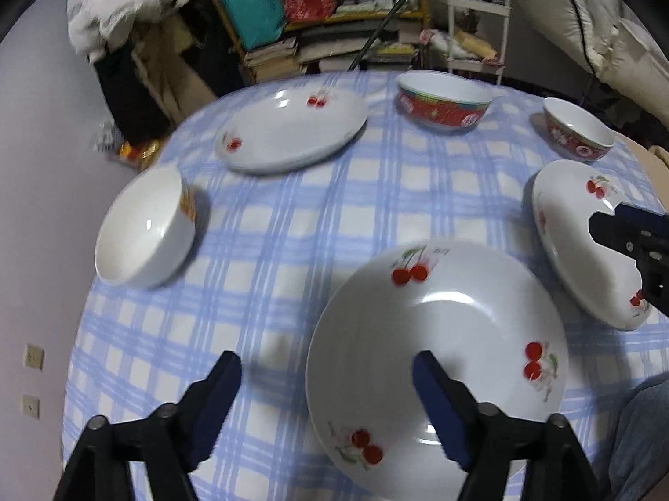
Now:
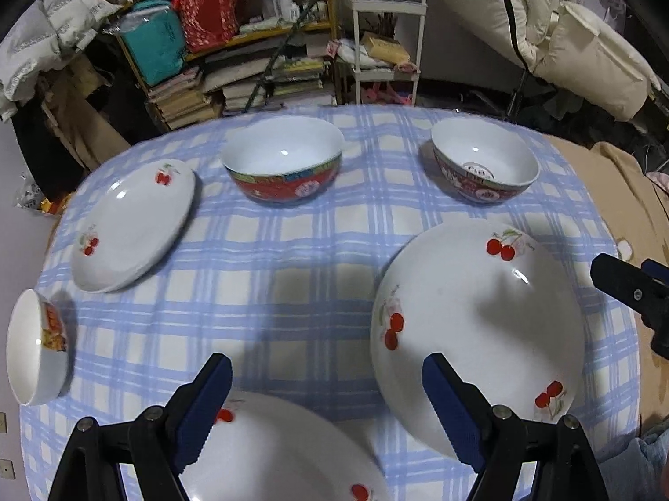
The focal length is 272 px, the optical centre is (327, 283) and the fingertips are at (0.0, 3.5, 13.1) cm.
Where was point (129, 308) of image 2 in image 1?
[296, 188]
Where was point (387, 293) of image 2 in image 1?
[536, 194]
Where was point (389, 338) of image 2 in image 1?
[541, 227]
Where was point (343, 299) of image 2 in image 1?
[505, 196]
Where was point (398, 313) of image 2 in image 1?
[542, 212]
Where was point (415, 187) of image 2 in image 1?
[534, 141]
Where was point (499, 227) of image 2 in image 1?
[594, 172]
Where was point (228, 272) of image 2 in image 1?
[410, 165]
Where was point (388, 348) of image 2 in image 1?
[543, 231]
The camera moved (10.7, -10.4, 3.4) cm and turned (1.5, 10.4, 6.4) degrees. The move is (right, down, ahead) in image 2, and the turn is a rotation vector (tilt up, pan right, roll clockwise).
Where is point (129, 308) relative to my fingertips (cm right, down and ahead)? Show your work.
In image 1: (296, 188)
Lens distortion: too large to triangulate
Depth by eye ≈ 21.3 cm
Right of the camera ≈ -19.3 cm
Down from the camera ≈ 2.5 cm
From the fingertips = (right, down, depth) - fingertips = (-19.3, 2.5, 21.3) - (0.0, 3.5, 13.1) = (-19.3, -1.0, 8.2) cm
Between the fingers? no
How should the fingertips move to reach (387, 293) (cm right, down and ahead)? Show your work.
In image 1: (536, 194)
Lens distortion: too large to triangulate
Depth by eye ≈ 18.7 cm
Right of the camera = (x - centre x) × depth / focal length = (387 - 327) × 18.7 / 272 = 4.1 cm
Down from the camera = (y - centre y) × depth / focal length = (293 - 283) × 18.7 / 272 = 0.7 cm
From the fingertips = (right, down, depth) - fingertips = (4.1, 0.7, 18.7) - (0.0, 3.5, 13.1) = (4.1, -2.8, 5.6) cm
Between the fingers? no
